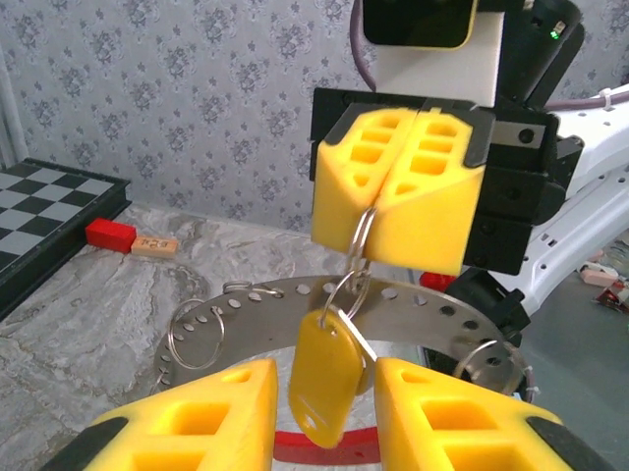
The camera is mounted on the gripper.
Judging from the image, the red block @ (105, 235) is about 6.7 centimeters long.
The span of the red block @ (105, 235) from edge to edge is 4.0 centimeters.
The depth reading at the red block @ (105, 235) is 54.3 centimeters.
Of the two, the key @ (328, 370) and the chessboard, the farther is the chessboard.
